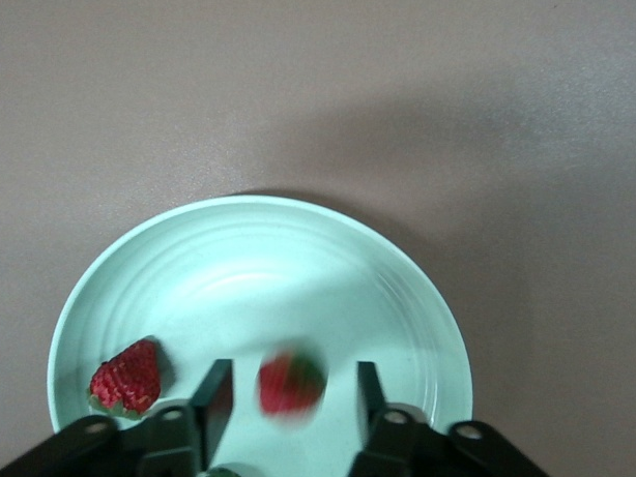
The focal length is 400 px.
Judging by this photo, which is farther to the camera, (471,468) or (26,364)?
(26,364)

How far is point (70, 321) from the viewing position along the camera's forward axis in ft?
0.600

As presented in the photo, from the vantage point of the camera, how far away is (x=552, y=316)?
202 mm

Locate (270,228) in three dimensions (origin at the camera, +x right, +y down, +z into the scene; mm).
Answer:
(-22, -5, 185)

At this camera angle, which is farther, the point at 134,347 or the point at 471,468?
the point at 134,347

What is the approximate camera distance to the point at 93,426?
10.5 cm

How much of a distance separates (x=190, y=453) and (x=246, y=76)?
158 mm

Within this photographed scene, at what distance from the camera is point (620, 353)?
20.4cm

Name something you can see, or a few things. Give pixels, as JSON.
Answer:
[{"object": "green leafy cap", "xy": [226, 475]}]

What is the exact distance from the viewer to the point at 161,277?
19.4 cm

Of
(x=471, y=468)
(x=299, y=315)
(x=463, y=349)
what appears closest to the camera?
(x=471, y=468)

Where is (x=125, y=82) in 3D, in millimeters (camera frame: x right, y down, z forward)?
(-91, -74, 189)

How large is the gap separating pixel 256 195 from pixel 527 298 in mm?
145

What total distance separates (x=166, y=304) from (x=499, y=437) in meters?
0.157

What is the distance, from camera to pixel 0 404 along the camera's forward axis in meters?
0.219

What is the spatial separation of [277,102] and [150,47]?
64 millimetres

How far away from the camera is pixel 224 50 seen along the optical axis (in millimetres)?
186

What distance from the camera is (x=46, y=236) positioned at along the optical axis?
0.202 metres
